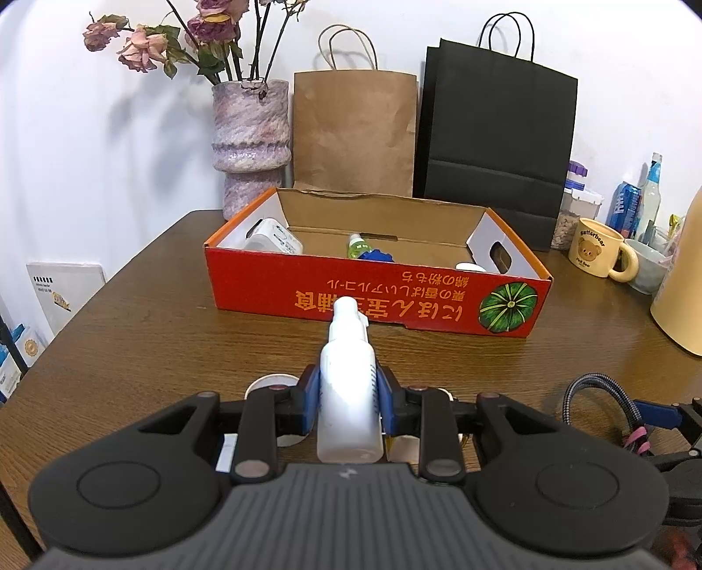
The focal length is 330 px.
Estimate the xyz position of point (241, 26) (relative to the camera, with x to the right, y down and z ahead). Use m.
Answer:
(-0.200, -0.496, 0.434)

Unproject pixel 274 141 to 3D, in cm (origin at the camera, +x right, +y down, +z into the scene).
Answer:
(-11.7, -23.8, 46.8)

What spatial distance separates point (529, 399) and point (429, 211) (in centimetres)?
32.1

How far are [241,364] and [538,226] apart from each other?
522 mm

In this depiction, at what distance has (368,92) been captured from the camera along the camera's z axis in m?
0.46

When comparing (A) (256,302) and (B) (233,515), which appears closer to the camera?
(B) (233,515)

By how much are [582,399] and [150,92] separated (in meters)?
0.85

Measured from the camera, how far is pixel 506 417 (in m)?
0.09

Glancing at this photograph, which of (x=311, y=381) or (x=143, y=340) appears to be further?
(x=143, y=340)

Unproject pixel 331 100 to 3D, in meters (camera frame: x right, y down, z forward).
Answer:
(-0.029, -0.319, 0.476)

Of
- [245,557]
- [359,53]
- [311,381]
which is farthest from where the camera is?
[359,53]

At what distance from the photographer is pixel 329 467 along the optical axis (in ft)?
0.20

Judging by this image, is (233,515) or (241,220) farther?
(241,220)

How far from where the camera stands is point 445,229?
48.8 centimetres

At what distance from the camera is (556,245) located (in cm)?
53.7

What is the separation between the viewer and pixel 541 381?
0.836 ft

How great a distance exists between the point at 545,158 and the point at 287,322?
48.2 centimetres

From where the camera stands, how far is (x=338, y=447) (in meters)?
0.12

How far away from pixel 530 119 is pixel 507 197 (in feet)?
0.47

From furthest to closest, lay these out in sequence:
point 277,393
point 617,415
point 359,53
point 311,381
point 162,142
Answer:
point 162,142 → point 359,53 → point 617,415 → point 311,381 → point 277,393

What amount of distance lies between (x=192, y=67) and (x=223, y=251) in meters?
0.49

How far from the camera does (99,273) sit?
2.349 ft

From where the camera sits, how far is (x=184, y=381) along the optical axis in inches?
9.32
